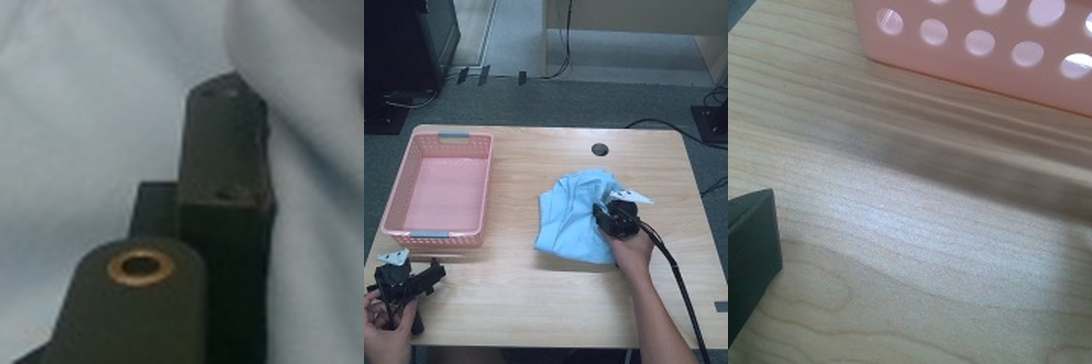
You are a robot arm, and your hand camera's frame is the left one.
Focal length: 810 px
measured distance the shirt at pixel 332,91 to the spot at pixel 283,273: 2.0 cm
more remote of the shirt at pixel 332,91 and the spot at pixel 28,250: the spot at pixel 28,250
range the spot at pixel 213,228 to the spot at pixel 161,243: 0.5 cm
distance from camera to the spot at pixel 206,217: 7.6 cm
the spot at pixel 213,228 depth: 7.6 cm
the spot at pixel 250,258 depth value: 7.6 cm
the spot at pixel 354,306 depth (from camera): 7.3 cm
